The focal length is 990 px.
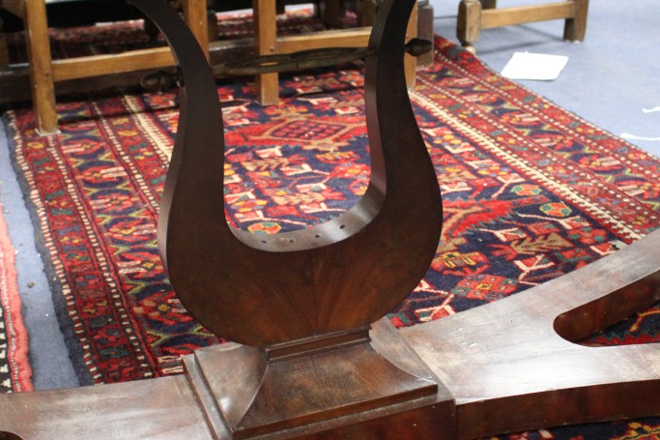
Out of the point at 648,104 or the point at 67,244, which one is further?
the point at 648,104

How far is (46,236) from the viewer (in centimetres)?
198

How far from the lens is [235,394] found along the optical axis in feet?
4.02

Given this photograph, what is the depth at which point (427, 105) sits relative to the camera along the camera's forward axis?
2.76m

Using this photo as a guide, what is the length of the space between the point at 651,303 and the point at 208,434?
2.72 feet

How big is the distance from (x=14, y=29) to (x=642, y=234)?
231cm

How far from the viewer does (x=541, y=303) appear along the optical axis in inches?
58.2

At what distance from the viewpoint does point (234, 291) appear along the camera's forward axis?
118 cm

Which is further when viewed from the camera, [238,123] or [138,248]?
[238,123]

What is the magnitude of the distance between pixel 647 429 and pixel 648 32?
247cm

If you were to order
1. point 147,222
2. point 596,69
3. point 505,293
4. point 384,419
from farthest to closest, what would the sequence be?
point 596,69
point 147,222
point 505,293
point 384,419

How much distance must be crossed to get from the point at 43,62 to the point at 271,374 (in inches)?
63.4

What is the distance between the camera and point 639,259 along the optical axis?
1638 mm

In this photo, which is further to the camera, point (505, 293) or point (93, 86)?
point (93, 86)

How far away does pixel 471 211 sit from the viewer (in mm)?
2058

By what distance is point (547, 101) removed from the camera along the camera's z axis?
2773 millimetres

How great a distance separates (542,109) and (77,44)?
64.5 inches

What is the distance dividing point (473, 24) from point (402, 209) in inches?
82.2

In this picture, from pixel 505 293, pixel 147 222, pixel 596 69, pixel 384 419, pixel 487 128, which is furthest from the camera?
pixel 596 69

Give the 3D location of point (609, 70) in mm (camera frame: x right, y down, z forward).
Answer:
(873, -468, 3062)

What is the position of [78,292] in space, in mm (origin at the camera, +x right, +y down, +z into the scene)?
(-442, 128, 1753)

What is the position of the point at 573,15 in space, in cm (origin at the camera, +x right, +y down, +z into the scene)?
(83, -70, 335)

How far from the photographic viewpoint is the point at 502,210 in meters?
2.06
